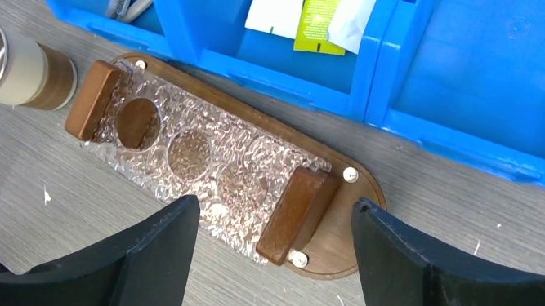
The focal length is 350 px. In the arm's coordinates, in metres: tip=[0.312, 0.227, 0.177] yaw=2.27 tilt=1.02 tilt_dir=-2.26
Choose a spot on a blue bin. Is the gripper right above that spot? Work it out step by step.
Blue bin: at (501, 83)
Spot straight below the gripper: (302, 204)
Gap right in the picture ~ 0.137 m
Gap up in the picture ~ 0.091 m
Picture right, in the arm's axes = (cos(yaw), sin(yaw)) = (cos(2.27), sin(2.27)) = (-0.644, 0.765)
Picture up, in the arm's axes = (-sin(yaw), cos(yaw)) = (-0.765, -0.644)
Move = gap right * picture right + gap up * picture up = 0.137 * (-0.644, 0.765) + 0.091 * (-0.765, -0.644) = (-0.158, 0.046) m
Target = tip + move = (0.312, 0.227) + (-0.158, 0.046) = (0.154, 0.273) m
Length of the move = sqrt((-0.158)**2 + 0.046**2) = 0.165 m
Lined up (within 0.02 m)? 0.165 >= 0.02, so no
